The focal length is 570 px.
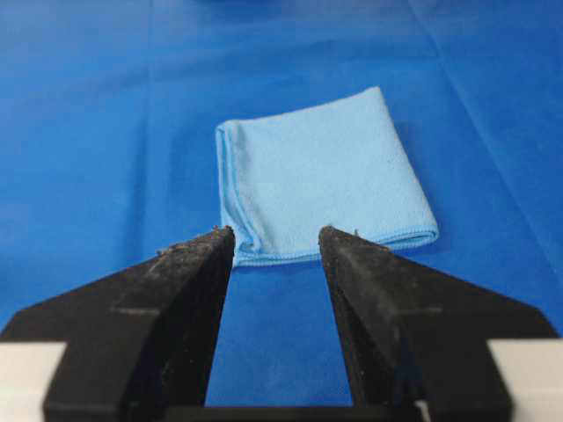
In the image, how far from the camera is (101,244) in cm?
41.0

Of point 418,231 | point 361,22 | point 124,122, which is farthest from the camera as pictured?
point 361,22

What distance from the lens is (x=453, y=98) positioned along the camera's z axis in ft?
1.65

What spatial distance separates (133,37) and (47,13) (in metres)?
0.13

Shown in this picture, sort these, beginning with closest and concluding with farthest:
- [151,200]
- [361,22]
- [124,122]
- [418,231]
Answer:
[418,231], [151,200], [124,122], [361,22]

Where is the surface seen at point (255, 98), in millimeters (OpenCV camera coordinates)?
(-20, -110, 521)

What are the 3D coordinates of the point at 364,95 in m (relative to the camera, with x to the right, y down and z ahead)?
(0.070, -0.101, 0.464)

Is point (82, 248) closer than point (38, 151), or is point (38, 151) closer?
point (82, 248)

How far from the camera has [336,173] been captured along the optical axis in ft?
1.40

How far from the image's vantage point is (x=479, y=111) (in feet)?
1.60

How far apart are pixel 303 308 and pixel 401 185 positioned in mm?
116

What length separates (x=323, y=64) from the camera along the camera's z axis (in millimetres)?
553

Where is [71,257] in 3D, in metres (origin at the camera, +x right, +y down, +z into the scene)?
(-0.146, 0.027, 0.404)

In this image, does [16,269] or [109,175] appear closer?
[16,269]

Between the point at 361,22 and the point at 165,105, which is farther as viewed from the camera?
the point at 361,22

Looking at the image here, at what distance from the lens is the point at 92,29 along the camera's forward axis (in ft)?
2.07

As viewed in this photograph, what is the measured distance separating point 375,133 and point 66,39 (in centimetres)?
37.8

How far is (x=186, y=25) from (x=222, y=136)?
223 mm

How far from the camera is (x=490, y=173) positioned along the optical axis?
435 millimetres

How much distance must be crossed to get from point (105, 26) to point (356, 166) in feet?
1.21

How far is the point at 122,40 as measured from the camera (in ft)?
2.00

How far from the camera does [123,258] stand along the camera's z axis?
400 mm

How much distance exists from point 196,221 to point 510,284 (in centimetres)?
21.9
